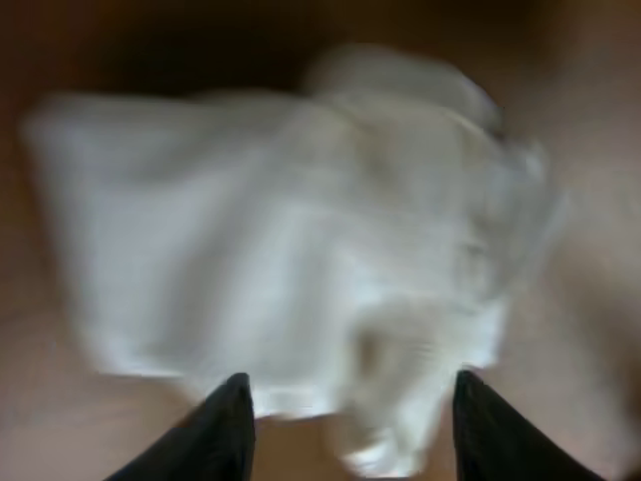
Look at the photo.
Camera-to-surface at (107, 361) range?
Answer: Maybe 0.252 m.
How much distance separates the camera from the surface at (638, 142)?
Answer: It's 0.239 m away.
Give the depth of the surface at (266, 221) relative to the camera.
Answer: Somewhere near 0.233 m.
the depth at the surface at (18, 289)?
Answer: The camera is 0.233 m from the surface at (18, 289).
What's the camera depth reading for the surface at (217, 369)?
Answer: It's about 0.262 m away.
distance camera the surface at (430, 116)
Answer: 0.223 m, roughly.
